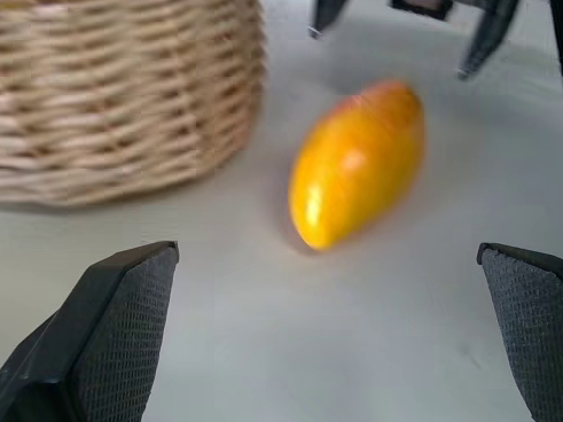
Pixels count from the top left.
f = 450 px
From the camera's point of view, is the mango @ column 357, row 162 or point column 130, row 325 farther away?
The mango @ column 357, row 162
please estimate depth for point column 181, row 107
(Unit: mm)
About 196 mm
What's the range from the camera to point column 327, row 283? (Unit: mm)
About 198 mm
